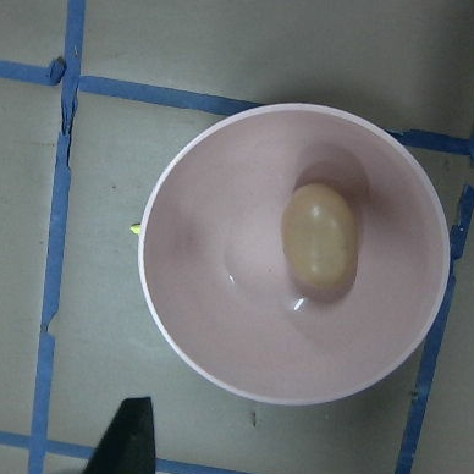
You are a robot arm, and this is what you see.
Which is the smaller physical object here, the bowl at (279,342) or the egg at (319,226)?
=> the egg
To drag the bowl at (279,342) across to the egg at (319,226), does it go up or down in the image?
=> up
